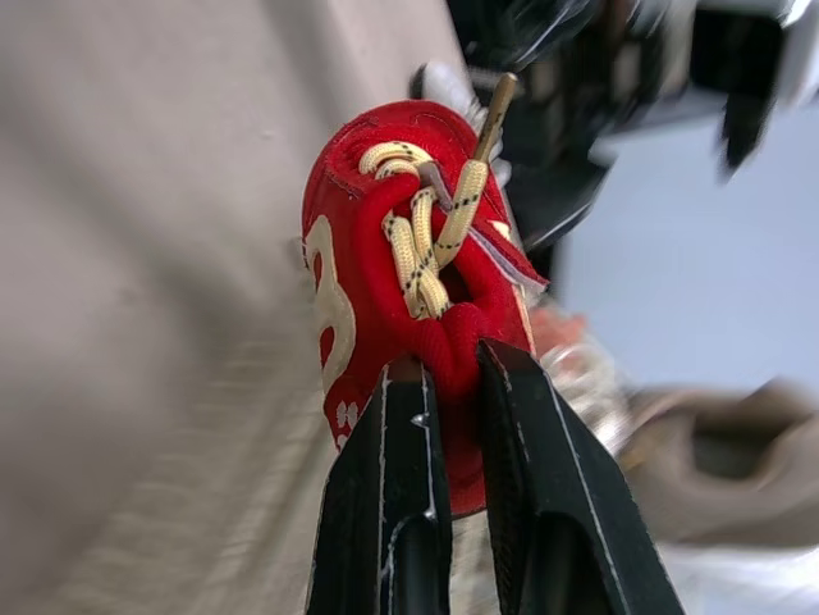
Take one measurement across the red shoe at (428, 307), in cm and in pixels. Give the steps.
Real size ≈ 4.7 cm
Opposite edges: (319, 322), (520, 296)
Size in pixels = sqrt((520 - 319)^2 + (322 - 296)^2) = 203 px
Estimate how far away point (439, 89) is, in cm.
49.3
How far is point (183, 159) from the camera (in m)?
0.251
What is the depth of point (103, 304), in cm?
21.0
